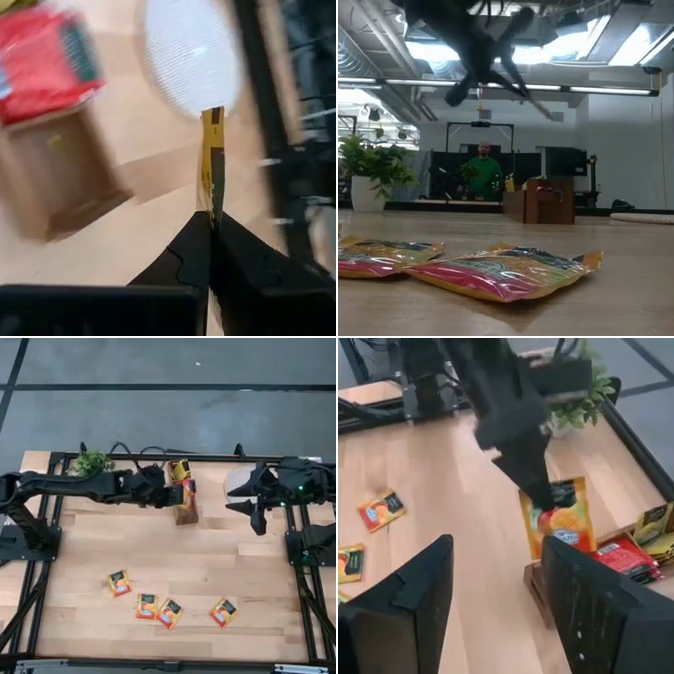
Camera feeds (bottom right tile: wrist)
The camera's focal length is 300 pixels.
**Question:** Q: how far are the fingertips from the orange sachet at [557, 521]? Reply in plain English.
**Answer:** The orange sachet at [557, 521] is located 8.4 inches from the end effector's fingertips.

